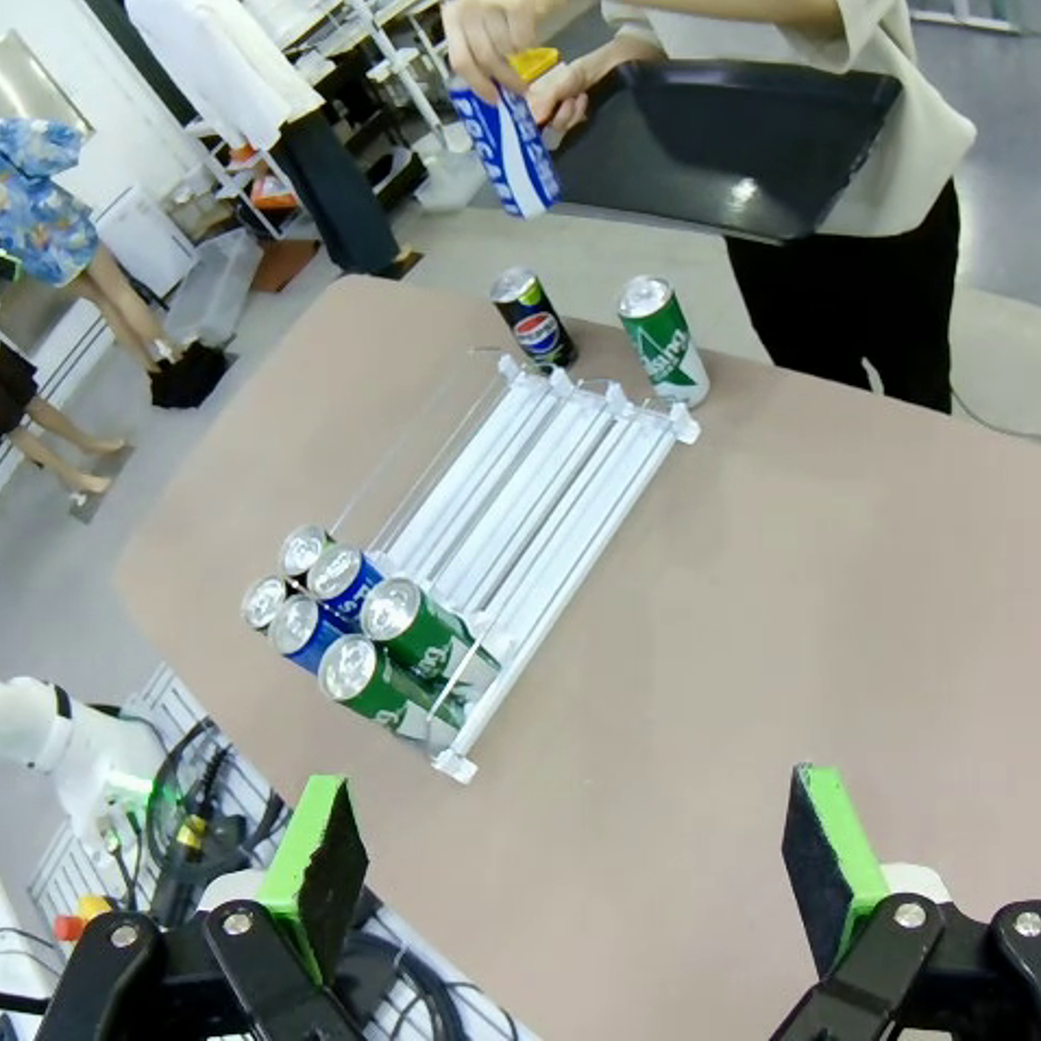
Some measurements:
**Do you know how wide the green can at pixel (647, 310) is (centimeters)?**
It measures about 4.8 cm.

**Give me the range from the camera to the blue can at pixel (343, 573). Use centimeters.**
Estimated at 60.6 cm.

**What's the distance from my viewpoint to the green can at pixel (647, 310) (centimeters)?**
65.0 cm from the camera.

